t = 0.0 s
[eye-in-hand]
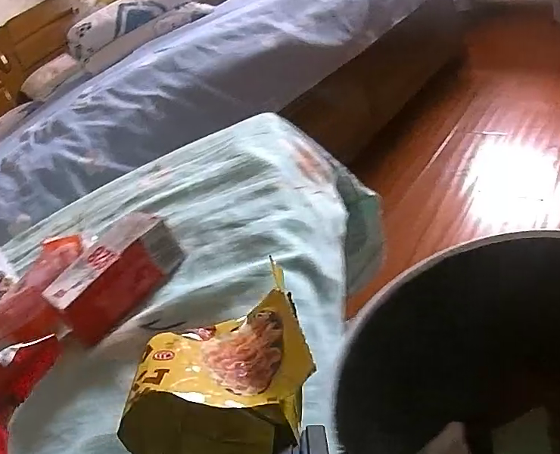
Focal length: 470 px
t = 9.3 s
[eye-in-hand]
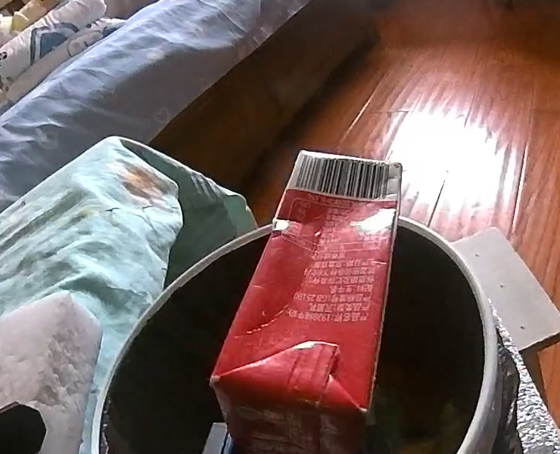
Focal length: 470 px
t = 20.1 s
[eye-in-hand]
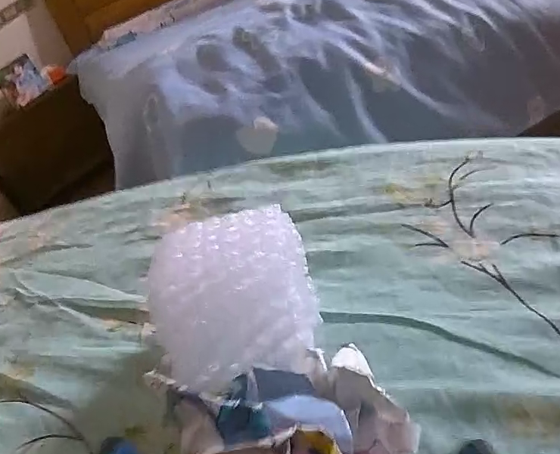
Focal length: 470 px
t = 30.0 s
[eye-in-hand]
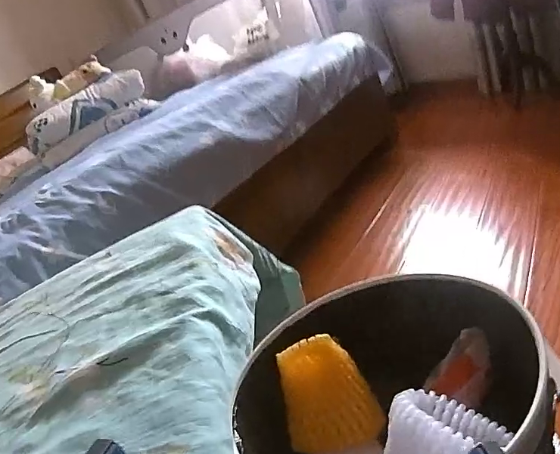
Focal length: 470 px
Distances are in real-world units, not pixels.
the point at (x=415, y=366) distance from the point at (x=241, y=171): 845mm
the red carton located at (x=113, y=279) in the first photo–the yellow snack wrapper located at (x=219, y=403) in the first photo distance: 183mm
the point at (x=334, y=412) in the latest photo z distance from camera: 284mm
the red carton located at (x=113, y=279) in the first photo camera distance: 260mm
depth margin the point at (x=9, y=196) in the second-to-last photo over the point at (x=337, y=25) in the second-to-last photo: 1497mm
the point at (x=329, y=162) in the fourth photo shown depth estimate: 1519mm
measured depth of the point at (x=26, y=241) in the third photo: 412mm
